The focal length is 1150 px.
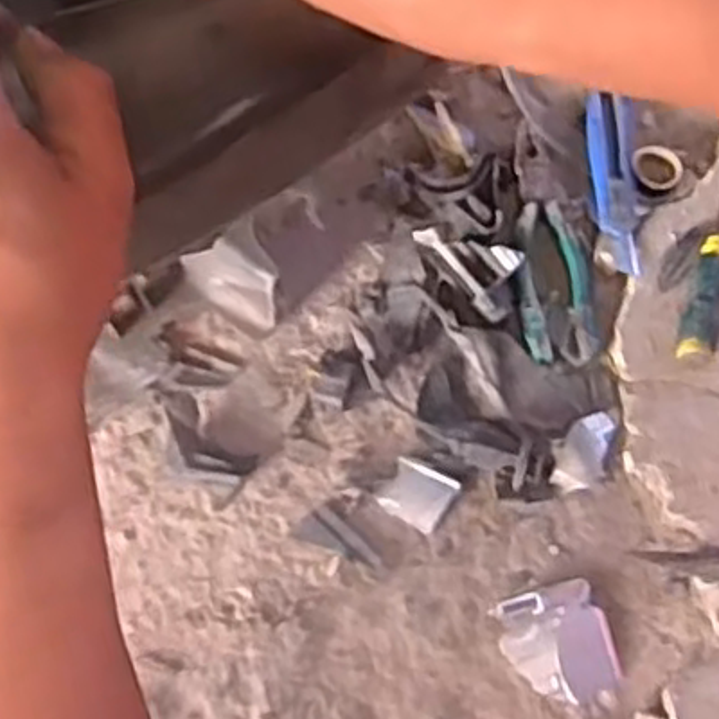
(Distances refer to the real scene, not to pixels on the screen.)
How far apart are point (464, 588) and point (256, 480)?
6.40 inches

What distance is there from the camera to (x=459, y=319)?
2.757 feet

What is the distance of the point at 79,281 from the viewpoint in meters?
0.337

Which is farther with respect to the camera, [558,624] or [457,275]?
[457,275]

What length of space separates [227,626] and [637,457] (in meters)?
0.303

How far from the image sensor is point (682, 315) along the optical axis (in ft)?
2.651

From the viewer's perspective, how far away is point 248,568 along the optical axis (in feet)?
2.597

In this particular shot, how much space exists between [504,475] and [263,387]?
0.604 feet

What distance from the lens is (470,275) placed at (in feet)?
2.778

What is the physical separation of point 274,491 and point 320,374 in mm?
88

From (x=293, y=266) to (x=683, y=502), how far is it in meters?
0.332

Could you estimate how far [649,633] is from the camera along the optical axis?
757 mm

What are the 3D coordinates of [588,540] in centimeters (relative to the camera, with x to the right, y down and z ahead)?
(15.8, 12.4, 78.5)

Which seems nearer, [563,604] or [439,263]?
[563,604]

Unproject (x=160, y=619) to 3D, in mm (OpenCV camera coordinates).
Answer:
(-131, 172, 778)

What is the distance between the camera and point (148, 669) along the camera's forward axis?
30.15 inches

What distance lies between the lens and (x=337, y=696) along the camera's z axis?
0.757 metres

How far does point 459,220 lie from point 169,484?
0.956 ft

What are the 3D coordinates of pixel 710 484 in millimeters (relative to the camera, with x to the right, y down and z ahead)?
(245, 87, 789)

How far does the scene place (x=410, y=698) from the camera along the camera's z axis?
75.5 cm
